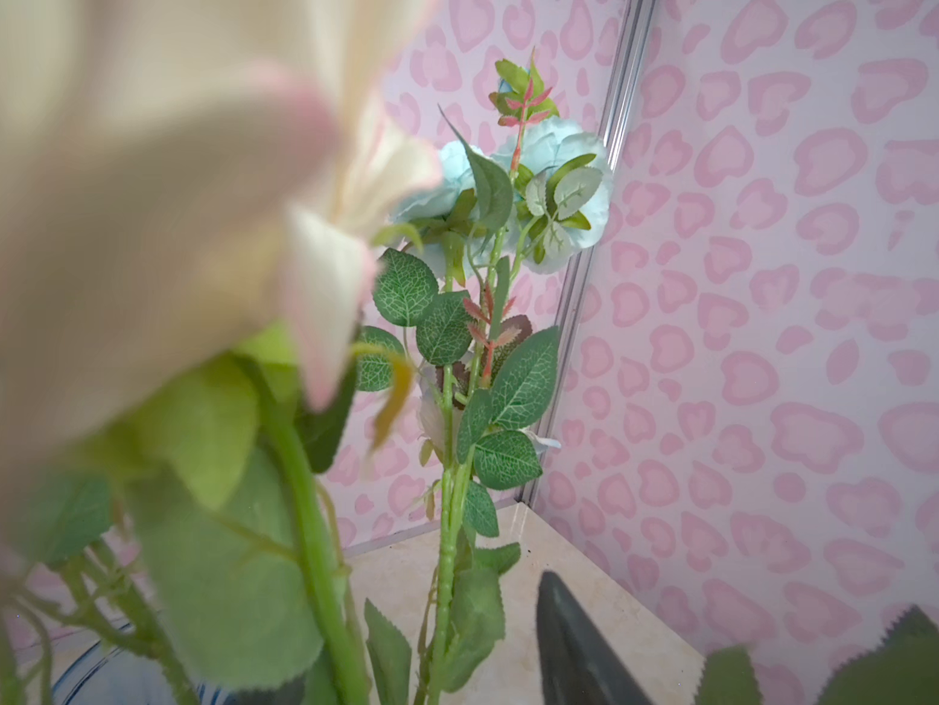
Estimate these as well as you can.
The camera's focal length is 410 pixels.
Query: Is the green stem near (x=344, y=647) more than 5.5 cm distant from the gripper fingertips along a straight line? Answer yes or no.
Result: no
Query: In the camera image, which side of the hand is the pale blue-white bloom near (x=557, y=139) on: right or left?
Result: right
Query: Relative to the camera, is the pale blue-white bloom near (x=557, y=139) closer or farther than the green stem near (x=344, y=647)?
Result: farther
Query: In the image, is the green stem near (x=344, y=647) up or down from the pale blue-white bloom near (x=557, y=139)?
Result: down
